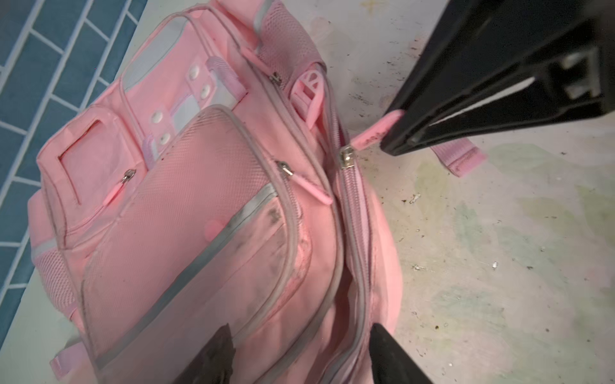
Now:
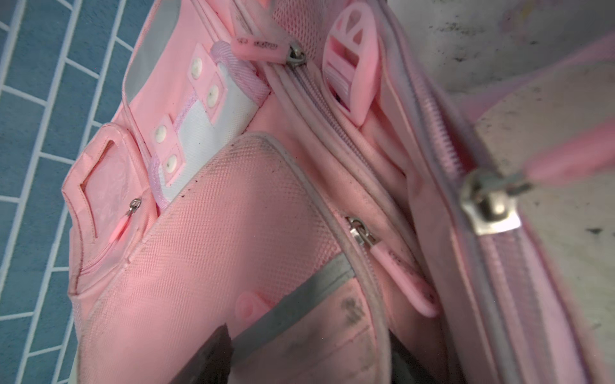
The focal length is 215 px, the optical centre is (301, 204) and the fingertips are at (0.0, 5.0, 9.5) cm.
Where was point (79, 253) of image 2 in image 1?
[62, 217]
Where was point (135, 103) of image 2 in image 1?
[131, 92]
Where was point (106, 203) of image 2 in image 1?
[89, 174]
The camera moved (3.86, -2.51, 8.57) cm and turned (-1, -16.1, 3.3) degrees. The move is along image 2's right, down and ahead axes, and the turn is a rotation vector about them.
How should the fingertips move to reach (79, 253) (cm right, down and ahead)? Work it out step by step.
Same point in image 1: (62, 217)
Lens distortion: small
Without the rotation = (62, 217) rotated by (1, 16.1, -3.3) degrees = (168, 220)
Shift in x = 168 - 79 = 89 px
Pixels from centre = 168 - 301 = -133 px
Depth = (focal length * move right - pixels from centre * move ahead) / shift = (215 * 3.86 - (-133) * 8.57) / 89 = (829.9 - (-1139.81)) / 89 = 1969.71 / 89 = 22.1 cm
Right of the camera ≈ -22.8 cm
Down from the camera ≈ 4.6 cm
Offset = (right, down, depth) - fingertips = (-22.8, 4.6, 22.1) - (0.0, 5.0, 9.5) = (-22.8, -0.4, 12.6) cm
Would closing now pinch that exact spot? no
